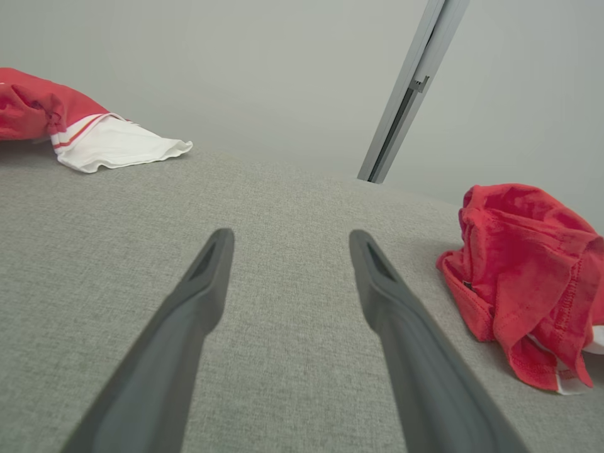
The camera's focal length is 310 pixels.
In the real scene, the garment near (528, 263) and the spot at (458, 36) are separated by 57.4 cm, point to point.
The spot at (33, 320) and the spot at (38, 102) sit about 19.8 cm from each other.
For the spot at (560, 132) versus the spot at (38, 102), closer to the camera is the spot at (38, 102).
The garment near (528, 263) has a depth from the camera of 22.6 cm.
Of the spot at (458, 36) and the spot at (233, 183), the shallower in depth is the spot at (233, 183).
Of the spot at (401, 131) and the spot at (29, 242), the lower depth value goes to the spot at (29, 242).
Measured from the camera, the spot at (33, 320) is 16.9 cm away.
